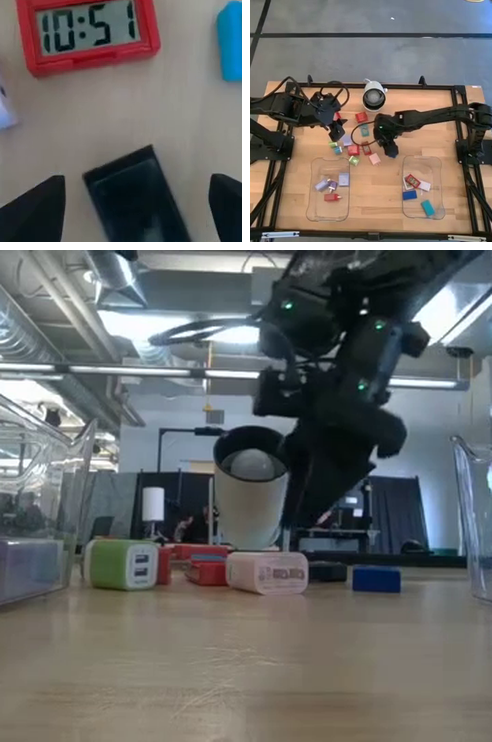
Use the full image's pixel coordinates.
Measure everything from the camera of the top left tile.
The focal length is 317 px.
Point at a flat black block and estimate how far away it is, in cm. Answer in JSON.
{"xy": [143, 220], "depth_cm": 14.1}
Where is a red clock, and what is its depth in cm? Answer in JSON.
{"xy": [87, 25], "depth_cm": 14.8}
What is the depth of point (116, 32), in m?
0.149
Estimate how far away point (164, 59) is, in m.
0.161
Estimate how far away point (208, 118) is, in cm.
16.0
